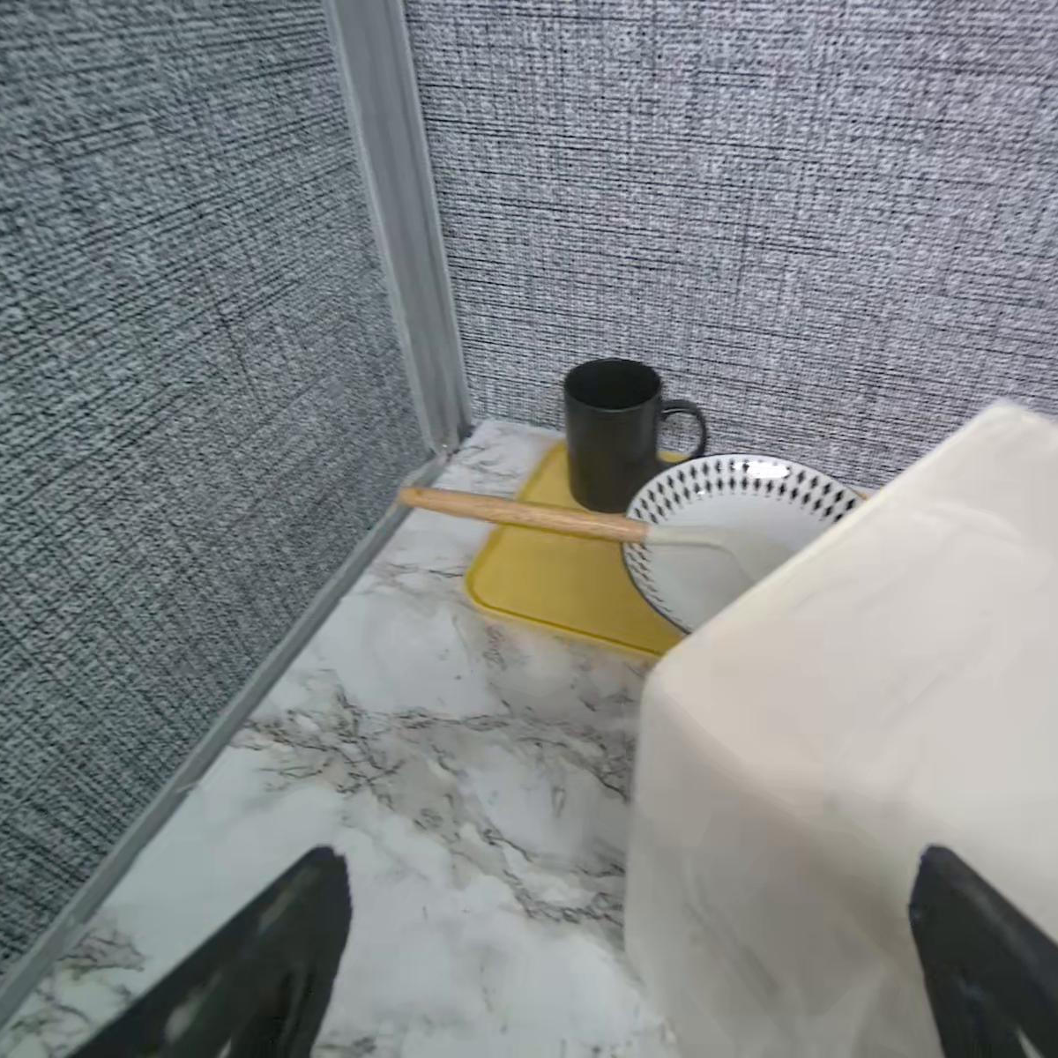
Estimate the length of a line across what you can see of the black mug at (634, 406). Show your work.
Actual size ≈ 10.0 cm
Edges: (631, 360), (640, 487)
Size in pixels = √((640 − 631)² + (487 − 360)²) = 127 px
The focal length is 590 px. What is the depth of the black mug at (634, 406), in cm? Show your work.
Depth = focal length × actual size / size in pixels = 590 × 10.0 / 127 = 46.5 cm
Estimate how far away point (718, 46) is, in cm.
40.9
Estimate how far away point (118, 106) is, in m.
0.32
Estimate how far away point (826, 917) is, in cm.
12.0
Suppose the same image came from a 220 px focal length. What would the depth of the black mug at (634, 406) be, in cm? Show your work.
Depth = focal length × actual size / size in pixels = 220 × 10.0 / 127 = 17.3 cm
